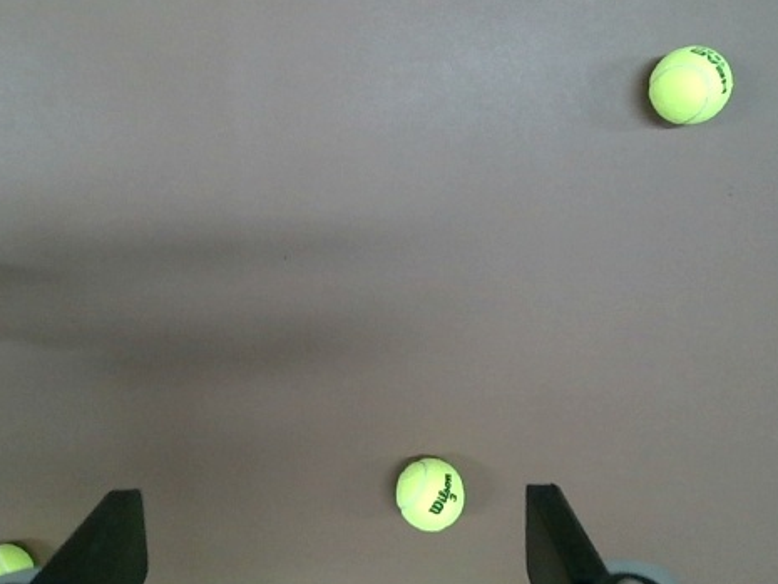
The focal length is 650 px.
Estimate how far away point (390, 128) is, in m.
0.611
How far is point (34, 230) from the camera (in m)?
0.637
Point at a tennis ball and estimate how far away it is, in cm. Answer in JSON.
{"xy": [693, 82], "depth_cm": 54.4}
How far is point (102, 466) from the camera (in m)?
0.683
